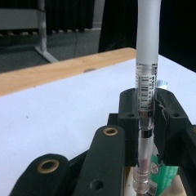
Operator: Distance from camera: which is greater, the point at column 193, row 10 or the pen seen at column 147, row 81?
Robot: the point at column 193, row 10
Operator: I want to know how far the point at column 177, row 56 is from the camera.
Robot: 1.124 m
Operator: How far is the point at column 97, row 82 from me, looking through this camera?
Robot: 0.369 m
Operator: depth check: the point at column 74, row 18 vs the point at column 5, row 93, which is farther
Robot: the point at column 74, row 18
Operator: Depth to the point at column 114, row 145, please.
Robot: 0.064 m
